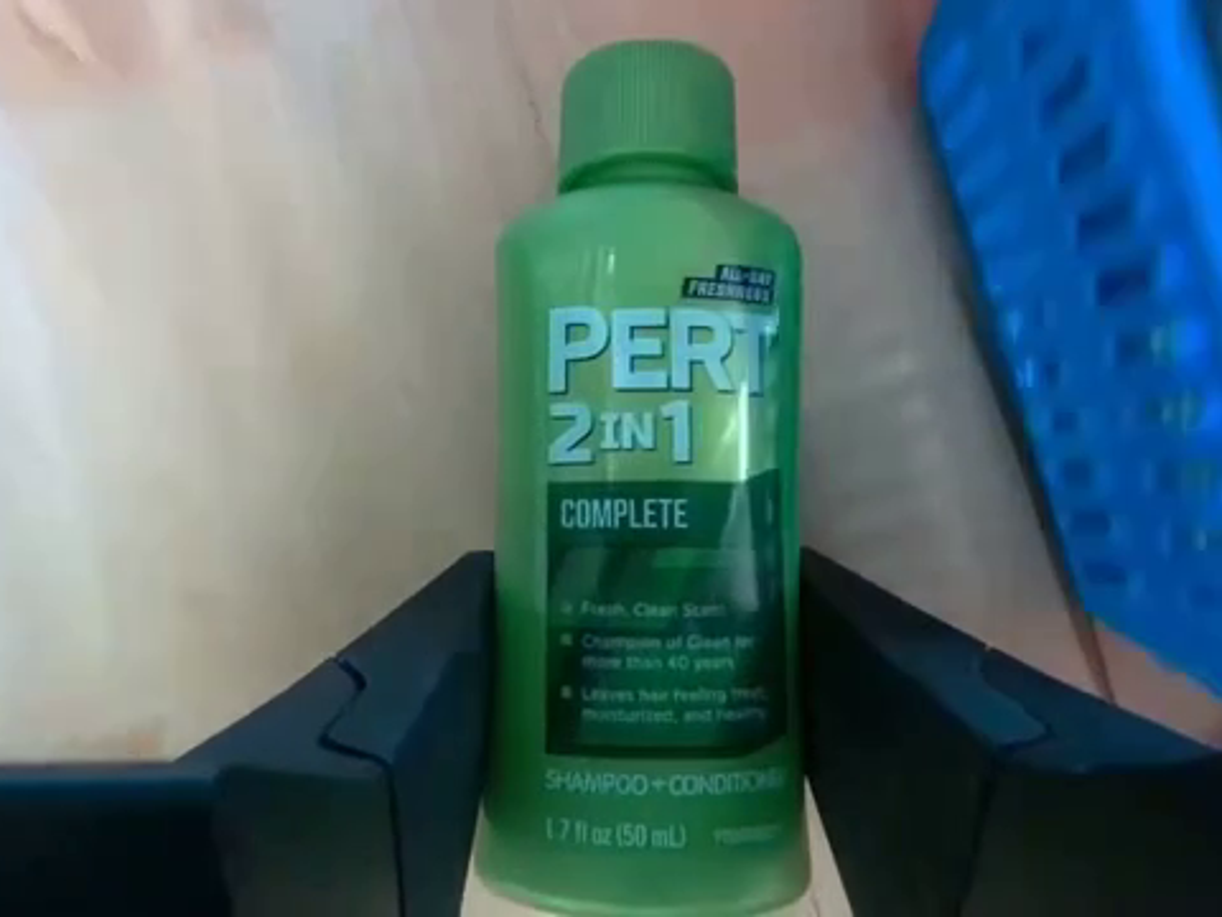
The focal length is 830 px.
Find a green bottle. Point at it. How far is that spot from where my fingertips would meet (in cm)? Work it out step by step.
Where the fingertips would meet: at (651, 599), depth ≈ 10.9 cm
Green bottle: at (645, 752), depth ≈ 7.9 cm
Ahead = object depth − fingertip depth = 7.9 − 10.9 = -3.0 cm
Right of the fingertips ≈ -0.3 cm
Down from the fingertips ≈ 1.0 cm
Straight-line distance = √(ahead² + right² + down²) = √((-3.0)² + (-0.3)² + 1.0²) = 3.2 cm
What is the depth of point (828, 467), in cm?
12.4
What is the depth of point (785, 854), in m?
0.082
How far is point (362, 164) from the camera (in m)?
0.124
